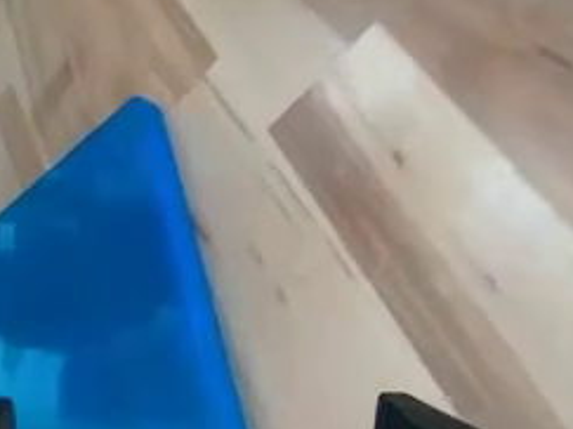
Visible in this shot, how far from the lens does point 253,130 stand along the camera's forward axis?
252 millimetres

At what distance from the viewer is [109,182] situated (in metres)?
0.27

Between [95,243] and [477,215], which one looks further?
[95,243]

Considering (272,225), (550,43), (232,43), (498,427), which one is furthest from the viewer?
(232,43)

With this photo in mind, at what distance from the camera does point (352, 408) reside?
201 millimetres

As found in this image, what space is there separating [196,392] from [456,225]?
0.08 metres

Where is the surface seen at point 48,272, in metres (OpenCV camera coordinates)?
(-0.088, 0.021, 0.272)

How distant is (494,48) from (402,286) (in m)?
0.07

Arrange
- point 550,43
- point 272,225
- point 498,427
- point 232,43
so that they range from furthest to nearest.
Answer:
point 232,43, point 272,225, point 550,43, point 498,427

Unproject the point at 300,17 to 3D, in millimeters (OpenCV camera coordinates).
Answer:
(3, -62, 257)

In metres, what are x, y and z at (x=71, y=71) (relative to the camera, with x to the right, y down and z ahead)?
(-0.092, -0.062, 0.324)

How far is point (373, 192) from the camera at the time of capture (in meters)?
0.22

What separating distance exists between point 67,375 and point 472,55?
157 millimetres

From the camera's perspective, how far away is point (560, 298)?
7.22 inches

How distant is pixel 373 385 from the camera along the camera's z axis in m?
0.20

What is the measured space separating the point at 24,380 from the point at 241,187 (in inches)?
4.12

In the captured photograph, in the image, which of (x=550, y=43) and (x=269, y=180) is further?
(x=269, y=180)

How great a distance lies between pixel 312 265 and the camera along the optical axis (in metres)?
0.22

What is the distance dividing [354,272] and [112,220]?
0.301 feet

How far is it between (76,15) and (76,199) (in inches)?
4.06

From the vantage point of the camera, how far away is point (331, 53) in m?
0.24

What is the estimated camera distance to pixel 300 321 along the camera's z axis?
0.22m

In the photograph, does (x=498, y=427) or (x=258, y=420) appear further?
(x=258, y=420)
